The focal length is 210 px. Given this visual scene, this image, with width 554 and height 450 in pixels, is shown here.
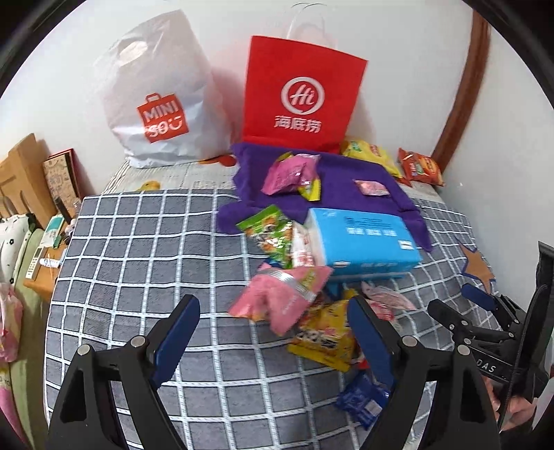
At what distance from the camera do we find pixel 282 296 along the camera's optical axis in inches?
7.47

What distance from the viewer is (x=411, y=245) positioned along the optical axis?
0.833 ft

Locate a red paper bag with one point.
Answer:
(301, 93)

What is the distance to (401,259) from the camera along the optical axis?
9.37 inches

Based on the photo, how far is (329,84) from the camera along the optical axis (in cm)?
32.6

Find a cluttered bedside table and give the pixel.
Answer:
(42,270)

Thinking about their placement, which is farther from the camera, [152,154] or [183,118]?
[152,154]

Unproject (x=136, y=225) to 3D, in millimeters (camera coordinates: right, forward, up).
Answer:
(-208, 274, 23)

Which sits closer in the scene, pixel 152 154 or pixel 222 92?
pixel 152 154

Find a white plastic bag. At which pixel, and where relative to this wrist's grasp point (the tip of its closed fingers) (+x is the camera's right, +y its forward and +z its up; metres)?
(156, 97), offset (-0.204, 0.136, 0.285)

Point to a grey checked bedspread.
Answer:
[139, 249]

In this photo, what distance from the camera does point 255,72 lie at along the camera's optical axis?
0.992ft

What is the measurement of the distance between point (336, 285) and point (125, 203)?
0.348 m

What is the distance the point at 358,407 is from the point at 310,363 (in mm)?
75

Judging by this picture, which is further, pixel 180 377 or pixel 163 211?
pixel 163 211

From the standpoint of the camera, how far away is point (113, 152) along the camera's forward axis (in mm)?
466

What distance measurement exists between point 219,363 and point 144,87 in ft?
1.384

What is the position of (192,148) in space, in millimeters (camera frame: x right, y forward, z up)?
(-161, 374, 184)

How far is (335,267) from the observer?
0.744 ft

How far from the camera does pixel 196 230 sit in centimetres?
28.5

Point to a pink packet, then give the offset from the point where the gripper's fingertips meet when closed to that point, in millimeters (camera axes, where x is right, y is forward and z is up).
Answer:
(277, 298), offset (4, 59, -18)

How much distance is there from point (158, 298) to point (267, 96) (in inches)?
15.39
